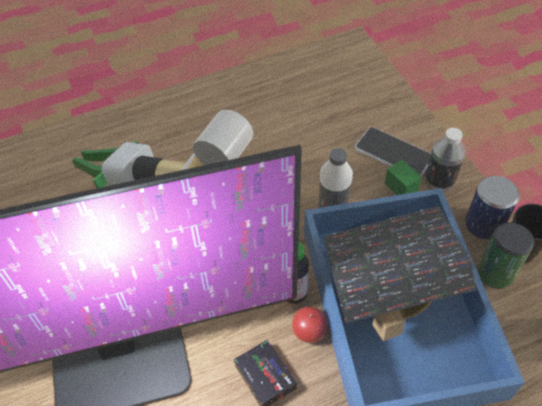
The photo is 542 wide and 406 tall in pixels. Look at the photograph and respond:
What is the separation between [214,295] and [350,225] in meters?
0.350

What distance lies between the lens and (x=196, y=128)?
4.650ft

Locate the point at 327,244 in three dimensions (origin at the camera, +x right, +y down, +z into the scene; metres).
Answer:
(0.096, 0.071, 1.114)

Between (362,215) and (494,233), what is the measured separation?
0.784ft

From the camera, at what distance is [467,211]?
4.069ft

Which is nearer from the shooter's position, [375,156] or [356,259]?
[356,259]

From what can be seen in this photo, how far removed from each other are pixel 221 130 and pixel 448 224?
1.376ft

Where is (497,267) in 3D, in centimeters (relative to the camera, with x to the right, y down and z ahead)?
(38.9, 11.1, 112.4)

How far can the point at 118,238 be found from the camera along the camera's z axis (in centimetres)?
82.1

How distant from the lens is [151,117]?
1.439 m

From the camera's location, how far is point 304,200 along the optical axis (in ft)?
4.263

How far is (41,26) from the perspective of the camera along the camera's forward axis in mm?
2698

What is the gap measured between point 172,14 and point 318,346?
197.6 cm

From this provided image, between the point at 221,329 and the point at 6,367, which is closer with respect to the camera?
the point at 6,367

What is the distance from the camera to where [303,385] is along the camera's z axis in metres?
1.077

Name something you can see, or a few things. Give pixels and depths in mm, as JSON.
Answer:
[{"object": "box", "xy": [265, 374], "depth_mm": 1062}, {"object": "monitor", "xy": [144, 273], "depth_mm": 902}]

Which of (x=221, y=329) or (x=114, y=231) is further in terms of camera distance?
(x=221, y=329)

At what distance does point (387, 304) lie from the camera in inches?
39.59
